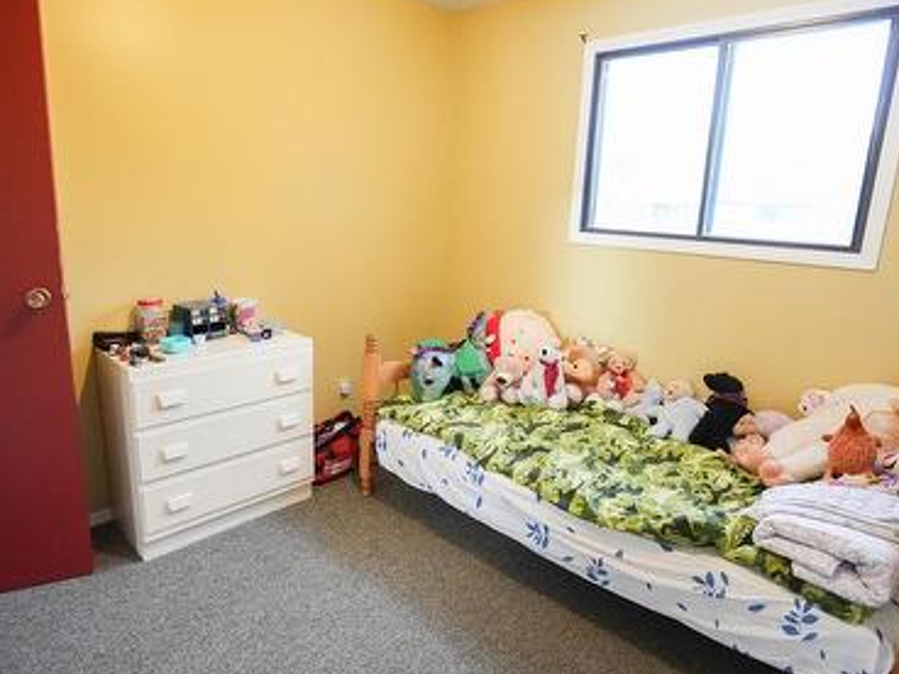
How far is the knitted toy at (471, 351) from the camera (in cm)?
267.0
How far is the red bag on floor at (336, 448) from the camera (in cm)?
277.3
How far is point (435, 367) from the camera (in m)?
2.623
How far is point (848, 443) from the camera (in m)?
1.713
